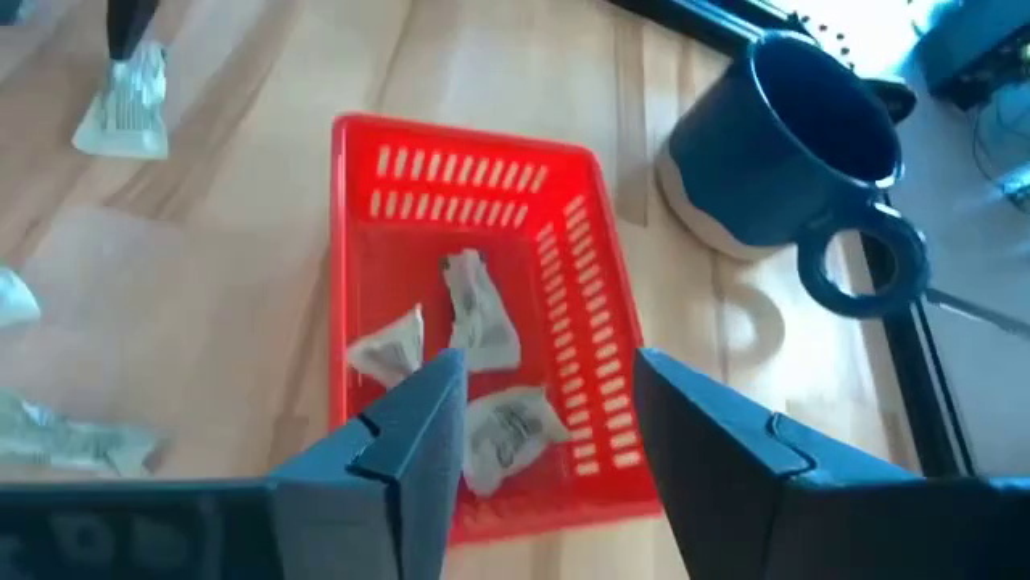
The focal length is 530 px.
To hold on to the dark blue mug with a single half-width crop, which side should I cut away, left or right? left
To push the dark blue mug off the farther of the photo's left and right edges, which side of it do I poke, left or right? right
